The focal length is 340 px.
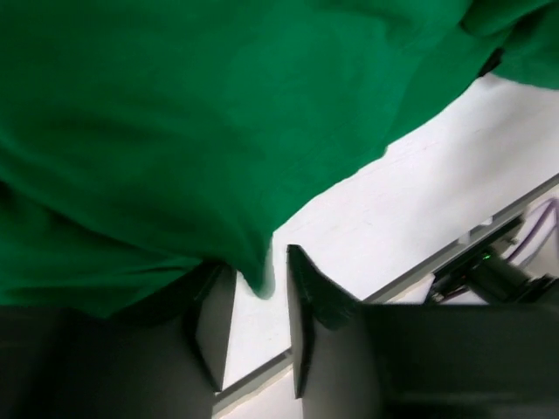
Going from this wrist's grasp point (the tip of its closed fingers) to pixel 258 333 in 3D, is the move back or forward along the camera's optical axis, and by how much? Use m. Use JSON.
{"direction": "forward", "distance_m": 0.117}

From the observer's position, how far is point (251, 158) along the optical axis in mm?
140

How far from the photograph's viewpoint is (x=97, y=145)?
0.105m

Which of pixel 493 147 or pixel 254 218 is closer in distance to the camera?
pixel 254 218

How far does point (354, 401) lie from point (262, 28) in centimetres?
11.2

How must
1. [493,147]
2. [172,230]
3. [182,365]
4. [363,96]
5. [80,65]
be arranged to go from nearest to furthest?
[182,365], [80,65], [172,230], [363,96], [493,147]

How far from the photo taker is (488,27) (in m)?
0.171

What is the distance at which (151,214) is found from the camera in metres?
0.124

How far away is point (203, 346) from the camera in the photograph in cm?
8.3

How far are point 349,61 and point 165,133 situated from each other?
0.081 m

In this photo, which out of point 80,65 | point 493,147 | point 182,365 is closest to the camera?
point 182,365

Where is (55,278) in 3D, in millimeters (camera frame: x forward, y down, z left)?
(110, 21, 70)

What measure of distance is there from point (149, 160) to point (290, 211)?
7.9 centimetres

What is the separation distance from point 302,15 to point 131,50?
0.061 m

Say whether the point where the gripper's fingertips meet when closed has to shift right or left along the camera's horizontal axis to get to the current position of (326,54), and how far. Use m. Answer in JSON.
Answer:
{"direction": "right", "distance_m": 0.026}

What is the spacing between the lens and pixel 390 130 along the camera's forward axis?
17.9cm

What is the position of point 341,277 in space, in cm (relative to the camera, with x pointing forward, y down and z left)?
(28.8, 5.4, -5.8)

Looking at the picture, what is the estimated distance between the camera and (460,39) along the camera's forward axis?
0.581ft

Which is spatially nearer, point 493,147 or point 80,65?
point 80,65

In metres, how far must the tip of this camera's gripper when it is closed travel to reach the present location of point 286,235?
0.063

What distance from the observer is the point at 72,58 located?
92mm

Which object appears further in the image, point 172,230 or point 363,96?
point 363,96

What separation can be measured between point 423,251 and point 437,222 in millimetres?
42

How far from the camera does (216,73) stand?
11.3 centimetres

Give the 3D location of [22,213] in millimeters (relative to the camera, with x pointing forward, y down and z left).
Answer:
(101, 0, 75)

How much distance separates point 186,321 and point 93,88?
7.2 cm

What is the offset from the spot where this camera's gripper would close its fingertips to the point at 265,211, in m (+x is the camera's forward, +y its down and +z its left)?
(0.012, -0.017, -0.002)
